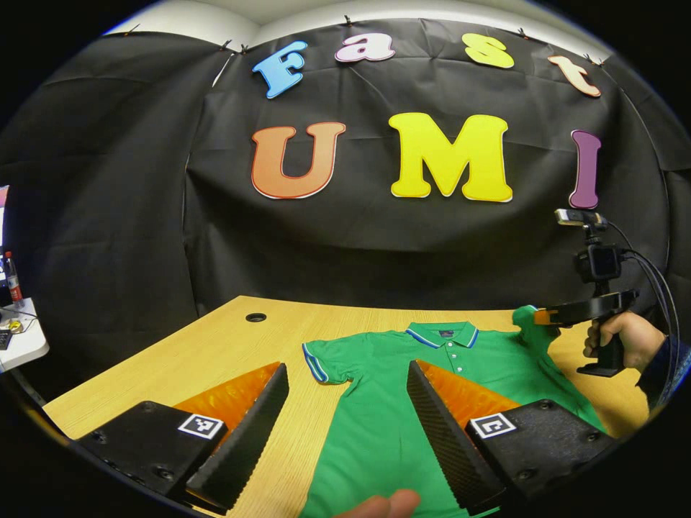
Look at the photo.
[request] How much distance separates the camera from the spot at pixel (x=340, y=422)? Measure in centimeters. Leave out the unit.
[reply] 23.2
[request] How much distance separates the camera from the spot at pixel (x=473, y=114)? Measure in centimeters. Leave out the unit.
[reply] 46.0
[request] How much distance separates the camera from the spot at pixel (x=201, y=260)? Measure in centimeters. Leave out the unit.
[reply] 75.7
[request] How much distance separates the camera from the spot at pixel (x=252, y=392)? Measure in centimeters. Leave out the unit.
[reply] 9.5
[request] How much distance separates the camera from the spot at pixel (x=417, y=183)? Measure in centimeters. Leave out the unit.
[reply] 56.9
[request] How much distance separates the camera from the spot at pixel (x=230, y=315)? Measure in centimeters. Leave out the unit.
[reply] 54.0
